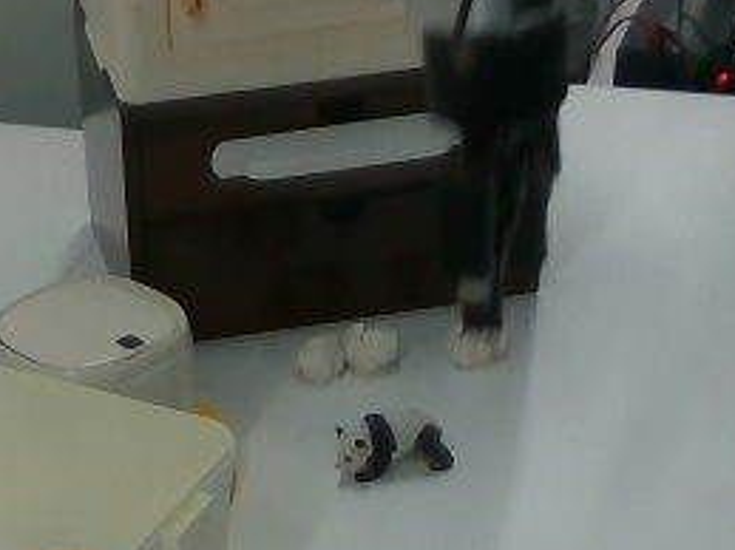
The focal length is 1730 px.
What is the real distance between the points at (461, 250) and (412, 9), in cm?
12.9
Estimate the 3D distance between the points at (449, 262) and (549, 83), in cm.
10.3
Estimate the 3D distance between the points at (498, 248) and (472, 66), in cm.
9.7
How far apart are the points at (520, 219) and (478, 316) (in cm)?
10.1
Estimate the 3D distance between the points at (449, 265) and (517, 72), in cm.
10.3
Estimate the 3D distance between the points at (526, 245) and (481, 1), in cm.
19.3
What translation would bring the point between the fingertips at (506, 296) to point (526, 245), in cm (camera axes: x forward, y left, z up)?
2.4, -1.7, 3.3
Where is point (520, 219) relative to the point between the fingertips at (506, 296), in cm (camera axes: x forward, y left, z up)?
1.7, -1.2, 4.7
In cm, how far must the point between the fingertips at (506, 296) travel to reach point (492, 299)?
5.6
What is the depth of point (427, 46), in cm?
90.6
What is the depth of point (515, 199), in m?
0.924
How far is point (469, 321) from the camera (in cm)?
94.8
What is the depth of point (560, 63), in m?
0.898
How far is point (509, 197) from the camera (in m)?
0.924
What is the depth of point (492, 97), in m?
0.892
